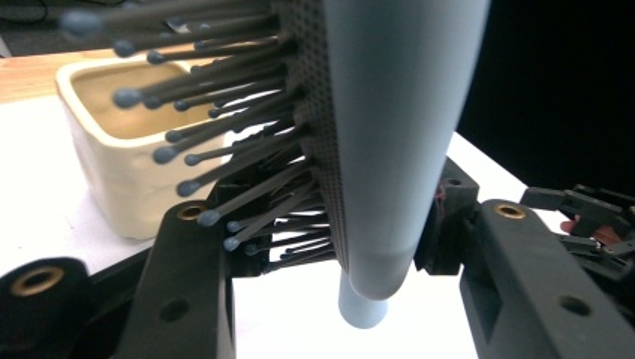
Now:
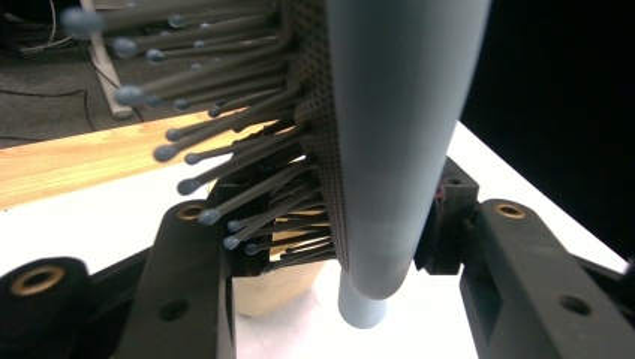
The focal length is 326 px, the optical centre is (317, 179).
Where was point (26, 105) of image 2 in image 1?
out of view
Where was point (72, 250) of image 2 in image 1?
out of view
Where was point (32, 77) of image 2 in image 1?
out of view
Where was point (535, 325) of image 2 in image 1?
on the gripper
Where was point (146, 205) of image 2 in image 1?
[6, 137]
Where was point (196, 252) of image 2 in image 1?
on the gripper
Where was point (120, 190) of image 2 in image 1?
out of view
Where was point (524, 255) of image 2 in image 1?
on the gripper
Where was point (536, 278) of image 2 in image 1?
on the gripper
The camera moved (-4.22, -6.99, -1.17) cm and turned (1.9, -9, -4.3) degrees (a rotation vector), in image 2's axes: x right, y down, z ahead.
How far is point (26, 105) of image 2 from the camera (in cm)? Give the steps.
In image 1: out of view, so can't triangulate
Depth by eye ~ 120.3 cm
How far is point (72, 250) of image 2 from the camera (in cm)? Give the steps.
In image 1: out of view, so can't triangulate
Depth by eye ~ 27.8 cm
